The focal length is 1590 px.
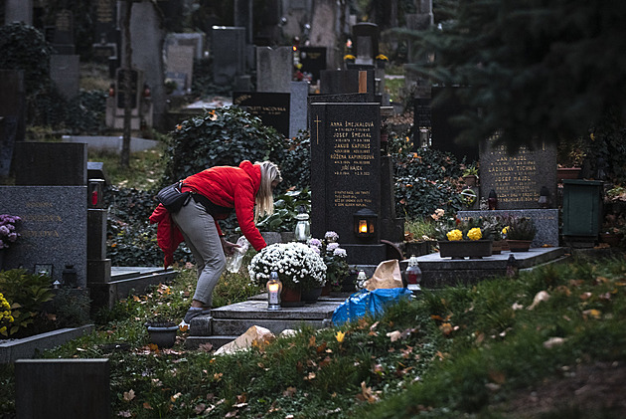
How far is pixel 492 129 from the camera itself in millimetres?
8109

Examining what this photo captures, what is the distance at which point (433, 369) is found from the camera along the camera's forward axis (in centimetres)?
1023

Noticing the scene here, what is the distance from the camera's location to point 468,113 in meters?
8.26

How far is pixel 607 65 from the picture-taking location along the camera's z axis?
23.2 ft

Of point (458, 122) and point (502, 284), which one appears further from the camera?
point (502, 284)

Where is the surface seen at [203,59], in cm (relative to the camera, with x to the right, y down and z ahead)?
(-452, -618, 6537)

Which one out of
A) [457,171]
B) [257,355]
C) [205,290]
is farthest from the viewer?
[457,171]

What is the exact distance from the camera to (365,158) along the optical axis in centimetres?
2155

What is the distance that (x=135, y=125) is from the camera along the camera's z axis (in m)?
47.7

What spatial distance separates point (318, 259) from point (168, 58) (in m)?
45.6

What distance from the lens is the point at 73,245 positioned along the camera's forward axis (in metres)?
18.5

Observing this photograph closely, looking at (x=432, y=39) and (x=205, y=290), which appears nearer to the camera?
(x=432, y=39)

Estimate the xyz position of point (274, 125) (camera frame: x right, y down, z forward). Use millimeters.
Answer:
(-920, -2007, 38187)

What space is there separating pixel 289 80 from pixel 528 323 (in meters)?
36.5

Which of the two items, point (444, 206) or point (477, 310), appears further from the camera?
point (444, 206)

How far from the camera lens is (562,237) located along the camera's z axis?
21.1 metres

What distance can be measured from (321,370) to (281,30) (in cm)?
6063

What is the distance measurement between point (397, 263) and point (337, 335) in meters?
5.13

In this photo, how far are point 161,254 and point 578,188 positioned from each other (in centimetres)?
830

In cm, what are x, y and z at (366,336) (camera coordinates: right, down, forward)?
(41, 98, 1218)

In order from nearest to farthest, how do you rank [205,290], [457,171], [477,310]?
[477,310] → [205,290] → [457,171]

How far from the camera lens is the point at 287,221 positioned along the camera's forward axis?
24.3 meters

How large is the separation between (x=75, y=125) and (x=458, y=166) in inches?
834
